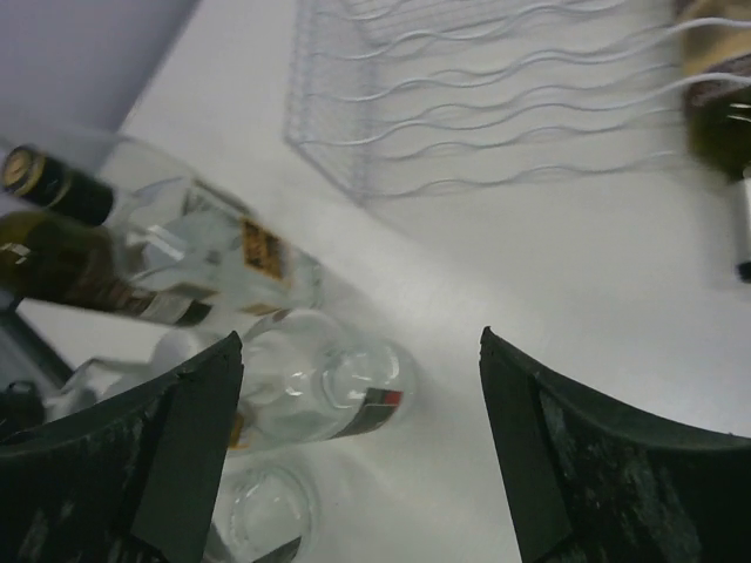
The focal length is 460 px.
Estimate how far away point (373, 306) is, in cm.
44.7
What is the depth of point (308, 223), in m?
0.498
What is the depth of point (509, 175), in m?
0.425
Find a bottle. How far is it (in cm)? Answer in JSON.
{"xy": [196, 245], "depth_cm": 30.5}
